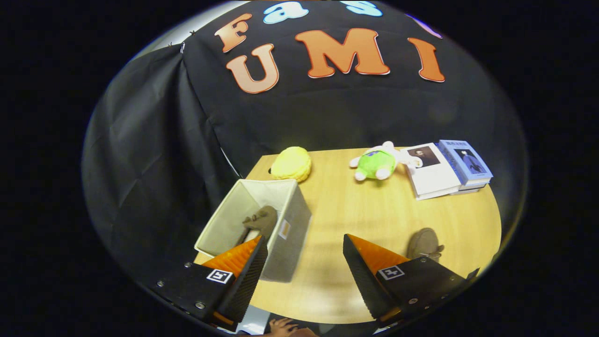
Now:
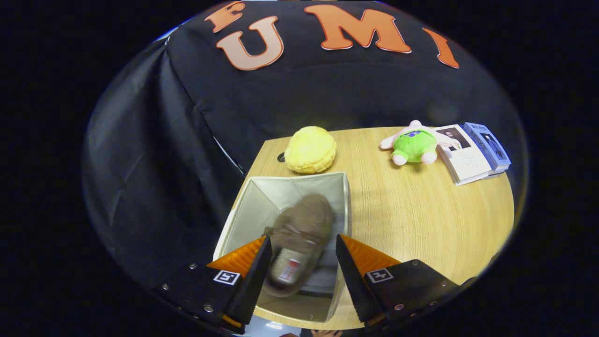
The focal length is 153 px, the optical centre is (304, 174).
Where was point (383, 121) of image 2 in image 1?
[362, 142]
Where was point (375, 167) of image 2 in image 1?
[341, 182]
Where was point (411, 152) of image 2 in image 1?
[369, 169]
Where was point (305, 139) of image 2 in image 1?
[286, 157]
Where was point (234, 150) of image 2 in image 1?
[237, 161]
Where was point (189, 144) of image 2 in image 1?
[199, 151]
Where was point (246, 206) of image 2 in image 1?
[232, 199]
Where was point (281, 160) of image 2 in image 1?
[270, 172]
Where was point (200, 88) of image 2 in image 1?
[212, 104]
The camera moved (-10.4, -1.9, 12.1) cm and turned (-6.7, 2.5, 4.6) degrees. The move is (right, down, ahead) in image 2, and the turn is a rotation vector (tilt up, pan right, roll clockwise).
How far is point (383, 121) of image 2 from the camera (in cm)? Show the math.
In image 1: (362, 142)
Lens distortion: too large to triangulate
Depth ~ 57.5 cm
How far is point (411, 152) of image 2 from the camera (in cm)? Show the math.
In image 1: (369, 169)
Lens distortion: too large to triangulate
Depth ~ 33.4 cm
